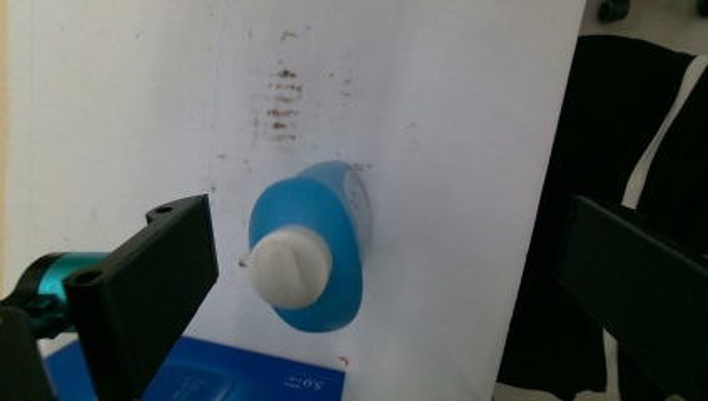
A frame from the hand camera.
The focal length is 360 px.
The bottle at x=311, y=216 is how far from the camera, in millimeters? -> 162mm.
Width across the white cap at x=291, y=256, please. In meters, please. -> 0.032m.
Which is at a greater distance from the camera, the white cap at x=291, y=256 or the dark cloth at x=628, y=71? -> The dark cloth.
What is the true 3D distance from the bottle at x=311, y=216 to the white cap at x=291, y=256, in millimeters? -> 31mm.
